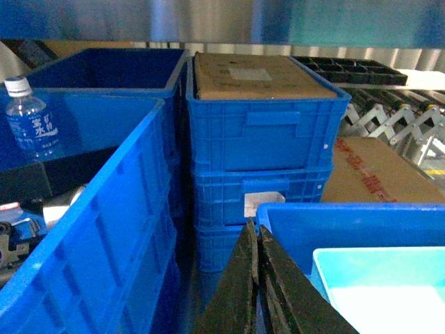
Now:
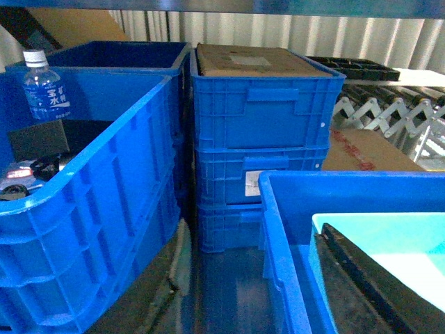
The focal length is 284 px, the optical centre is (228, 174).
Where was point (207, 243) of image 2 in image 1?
[205, 263]
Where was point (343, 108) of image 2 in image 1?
[347, 115]
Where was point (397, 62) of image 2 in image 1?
[404, 63]
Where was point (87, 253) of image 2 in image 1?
[65, 331]
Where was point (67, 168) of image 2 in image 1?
[35, 256]
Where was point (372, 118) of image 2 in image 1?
[377, 125]
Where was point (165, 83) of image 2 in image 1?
[157, 111]
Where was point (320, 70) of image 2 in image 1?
[324, 87]
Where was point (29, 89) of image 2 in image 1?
[12, 119]
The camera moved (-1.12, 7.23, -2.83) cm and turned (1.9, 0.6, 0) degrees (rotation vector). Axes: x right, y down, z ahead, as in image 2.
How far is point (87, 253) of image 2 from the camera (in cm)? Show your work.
Match in image 1: (65, 331)
Lens distortion: small
Corrected for the turn = (65, 331) rotated by (-1.9, -0.6, 0) degrees = (58, 345)
Shift in y = 345 - 253 = 92 px
Pixels from centre = 345 - 174 = 171 px
Depth = (focal length * move down - pixels from centre * move ahead) / shift = (284 * 7.23 - 171 * (-2.83)) / 92 = (2053.32 - (-483.93)) / 92 = 2537.25 / 92 = 27.6 cm
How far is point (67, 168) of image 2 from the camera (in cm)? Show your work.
Match in image 1: (35, 256)
Lens distortion: small
Corrected for the turn = (35, 256) rotated by (-1.9, -0.6, 0) degrees = (29, 267)
Shift in y = 267 - 168 = 99 px
Pixels from centre = 267 - 174 = 93 px
Depth = (focal length * move down - pixels from centre * move ahead) / shift = (284 * 7.23 - 93 * (-2.83)) / 99 = (2053.32 - (-263.19)) / 99 = 2316.51 / 99 = 23.4 cm
